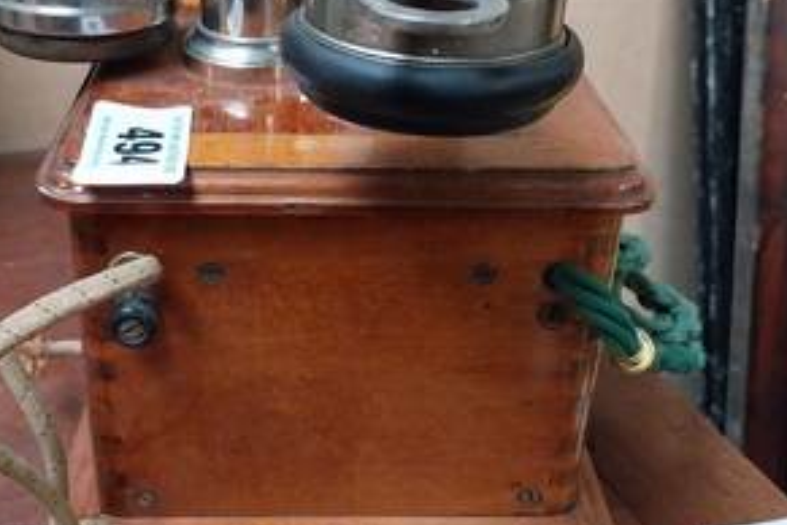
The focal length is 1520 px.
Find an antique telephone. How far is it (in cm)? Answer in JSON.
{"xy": [298, 239], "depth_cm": 52.5}
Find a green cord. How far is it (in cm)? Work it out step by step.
Location: (631, 323)
Opposite edges: (555, 263), (704, 361)
Span in the image = √((704 − 555)² + (361 − 263)²) = 178 px
Real span ≈ 6.5 cm
Depth = focal length × real span ÷ span in the image = 1520 × 6.5 ÷ 178 = 55.5 cm
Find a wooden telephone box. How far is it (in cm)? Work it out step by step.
Location: (344, 350)
Opposite edges: (79, 274), (588, 409)
Span in the image = √((588 − 79)² + (409 − 274)²) = 527 px
Real span ≈ 18.9 cm
Depth = focal length × real span ÷ span in the image = 1520 × 18.9 ÷ 527 = 54.5 cm
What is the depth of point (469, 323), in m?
0.542
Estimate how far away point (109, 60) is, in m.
0.589
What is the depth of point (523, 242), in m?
0.529
